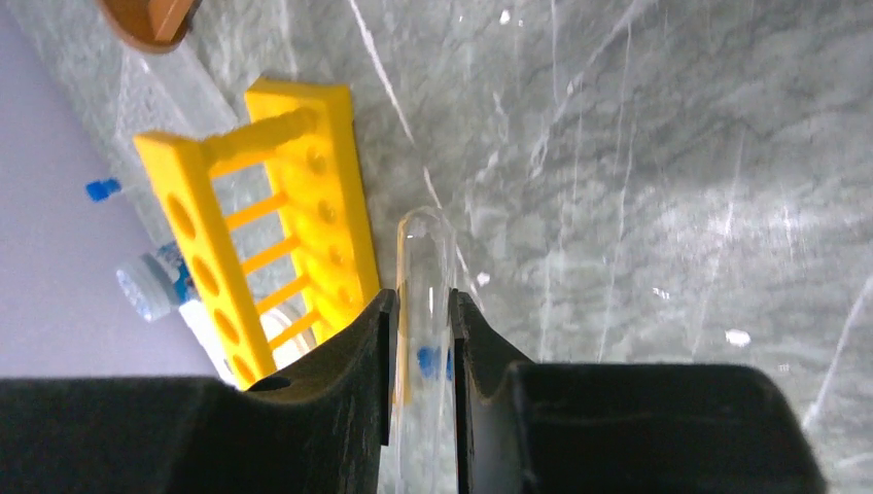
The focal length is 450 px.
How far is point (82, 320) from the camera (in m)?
0.531
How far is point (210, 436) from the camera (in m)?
0.038
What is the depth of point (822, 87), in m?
0.118
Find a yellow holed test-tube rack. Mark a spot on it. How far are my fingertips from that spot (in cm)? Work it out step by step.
Where the fingertips would meet: pixel (427, 301), depth ≈ 14.9 cm
Yellow holed test-tube rack: pixel (299, 136), depth ≈ 22.9 cm
Ahead = object depth − fingertip depth = 22.9 − 14.9 = 8.0 cm
Right of the fingertips ≈ -6.9 cm
Down from the fingertips ≈ -7.5 cm
Distance = √(ahead² + right² + down²) = √(8.0² + (-6.9)² + (-7.5)²) = 13.0 cm
